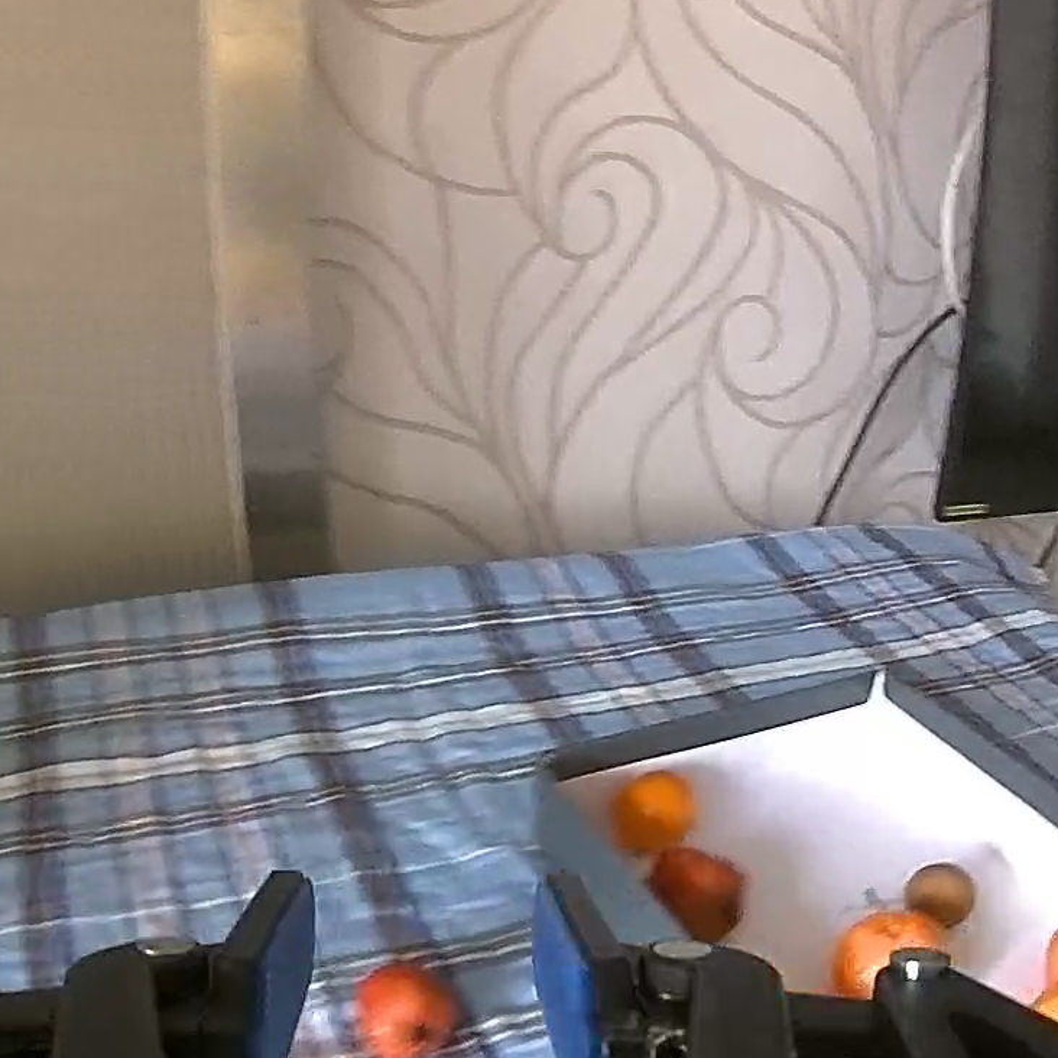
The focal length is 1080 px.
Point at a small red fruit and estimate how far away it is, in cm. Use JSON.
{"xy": [408, 1015], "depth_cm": 31.8}
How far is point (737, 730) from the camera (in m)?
0.440
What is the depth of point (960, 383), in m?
0.706
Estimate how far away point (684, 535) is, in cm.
81.0
